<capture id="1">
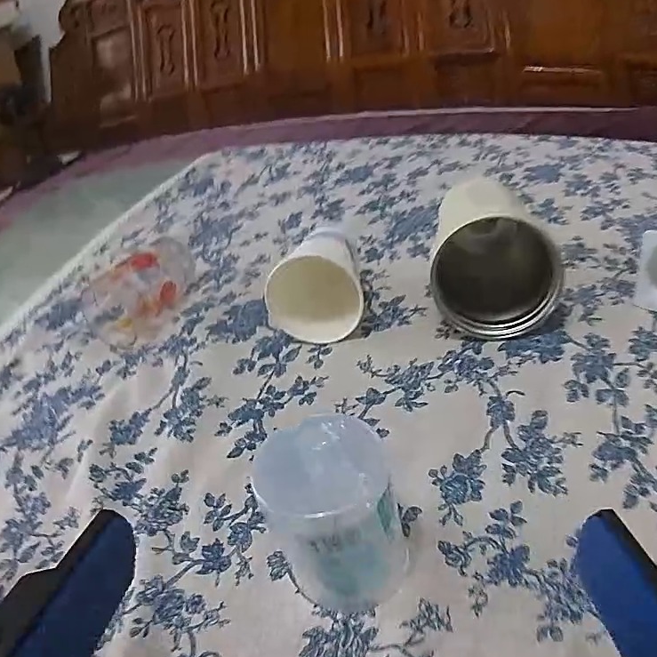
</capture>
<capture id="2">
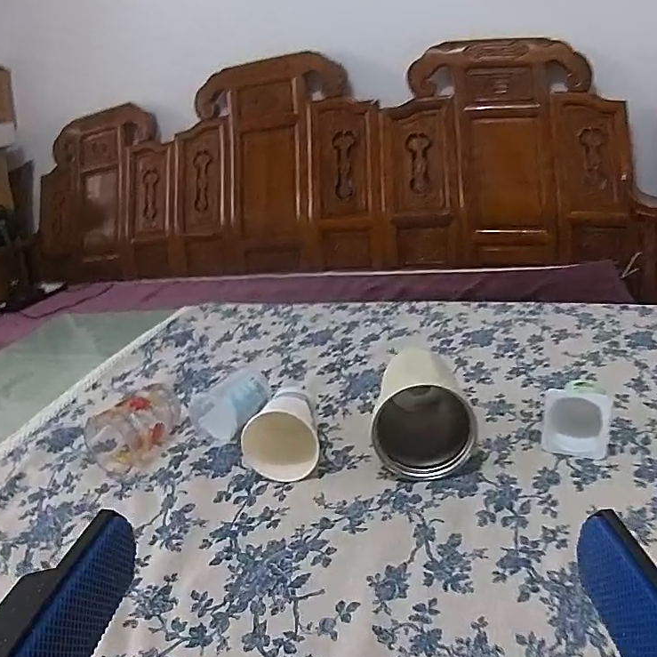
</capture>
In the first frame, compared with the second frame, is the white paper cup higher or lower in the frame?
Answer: Higher
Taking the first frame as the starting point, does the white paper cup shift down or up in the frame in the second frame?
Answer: Down
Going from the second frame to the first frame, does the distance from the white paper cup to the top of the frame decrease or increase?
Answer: Decrease
